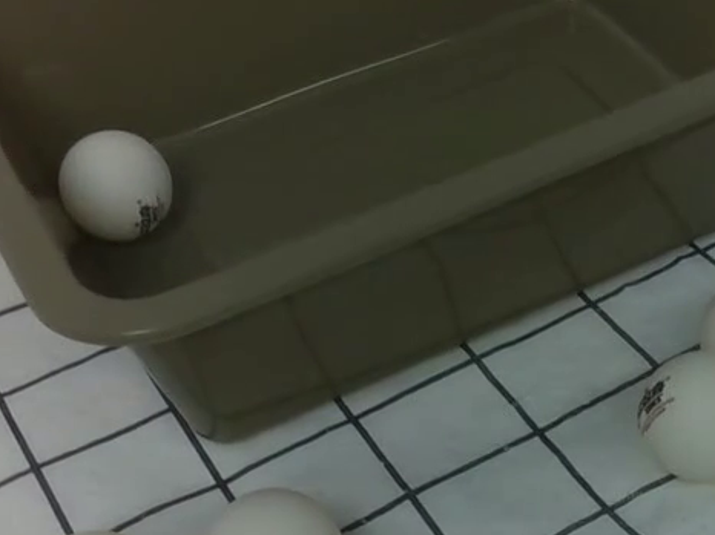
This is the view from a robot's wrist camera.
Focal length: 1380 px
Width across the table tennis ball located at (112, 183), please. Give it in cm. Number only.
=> 4.0
